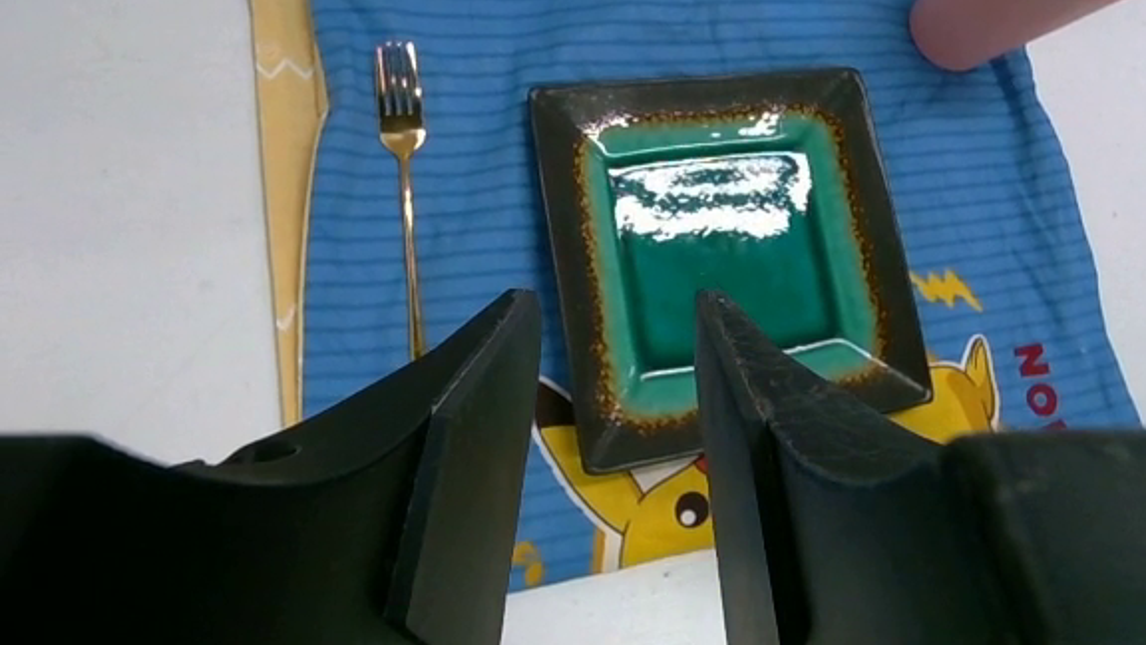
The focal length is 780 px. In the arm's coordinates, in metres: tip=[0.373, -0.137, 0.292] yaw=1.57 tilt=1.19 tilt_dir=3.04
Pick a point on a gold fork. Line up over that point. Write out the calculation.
Gold fork: at (400, 98)
Spot straight below the gripper: (510, 396)
Error right in the image ≈ -0.065 m
Error up in the image ≈ 0.156 m
Image right, in the arm's axes = (cos(yaw), sin(yaw)) = (cos(1.57), sin(1.57)) = (0.001, 1.000)
Image up, in the arm's axes = (-sin(yaw), cos(yaw)) = (-1.000, 0.001)
Move = error right × image right + error up × image up = -0.065 × (0.001, 1.000) + 0.156 × (-1.000, 0.001) = (-0.156, -0.065) m
Target = tip + move = (0.373, -0.137) + (-0.156, -0.065) = (0.217, -0.202) m
Length of the move = √((-0.156)² + (-0.065)²) = 0.169 m
Already lined up (within 0.02 m)? 0.169 ≥ 0.02, so no
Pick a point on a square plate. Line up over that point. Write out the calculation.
Square plate: at (741, 188)
Spot straight below the gripper: (510, 396)
Error right in the image ≈ 0.128 m
Error up in the image ≈ 0.118 m
Image right, in the arm's axes = (cos(yaw), sin(yaw)) = (cos(1.57), sin(1.57)) = (0.001, 1.000)
Image up, in the arm's axes = (-sin(yaw), cos(yaw)) = (-1.000, 0.001)
Move = error right × image right + error up × image up = 0.128 × (0.001, 1.000) + 0.118 × (-1.000, 0.001) = (-0.118, 0.128) m
Target = tip + move = (0.373, -0.137) + (-0.118, 0.128) = (0.255, -0.009) m
Length of the move = √((-0.118)² + 0.128²) = 0.174 m
Already lined up (within 0.02 m)? 0.174 ≥ 0.02, so no
